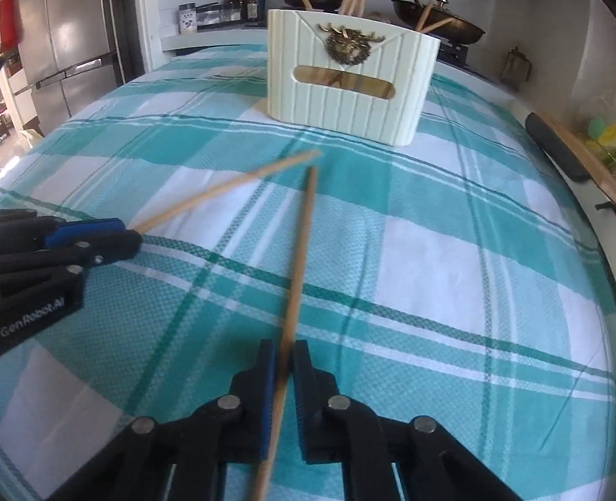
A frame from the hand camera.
By my estimate, the point at (335, 313) is 14.0 cm from the camera.
Between the point at (448, 384) and the point at (240, 178), the nearer to the camera turns out to be the point at (448, 384).
Along the optical axis, the point at (97, 139) is offset behind the point at (348, 228) by 7.4 cm.
The camera is separated from the point at (500, 409) by 10.9 cm.
By my estimate, the point at (63, 375) is 9.2 cm from the camera.
